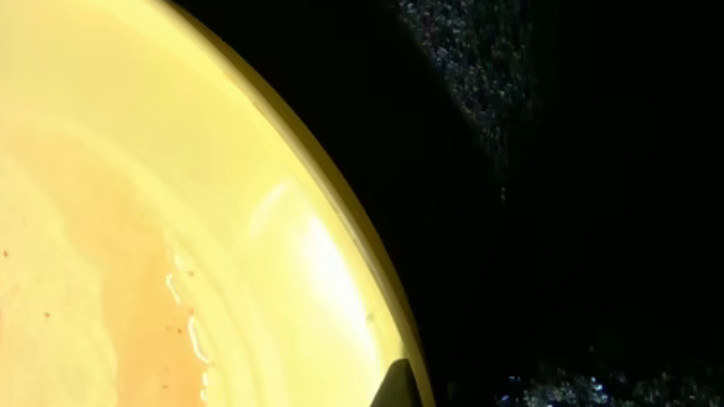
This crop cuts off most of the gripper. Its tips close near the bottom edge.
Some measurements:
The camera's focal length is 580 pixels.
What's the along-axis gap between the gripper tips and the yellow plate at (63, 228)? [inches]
0.9

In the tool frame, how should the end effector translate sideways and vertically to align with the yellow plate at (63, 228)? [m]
left 0.066; up 0.020

